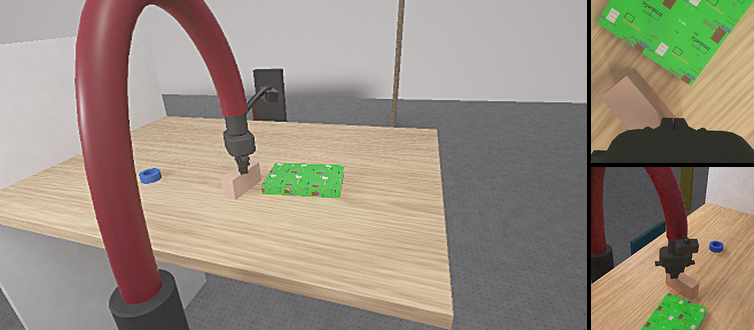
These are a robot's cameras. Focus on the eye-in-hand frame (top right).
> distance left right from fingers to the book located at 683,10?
Right 1.0 centimeters.
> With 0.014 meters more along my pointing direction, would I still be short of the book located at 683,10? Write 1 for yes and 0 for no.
1
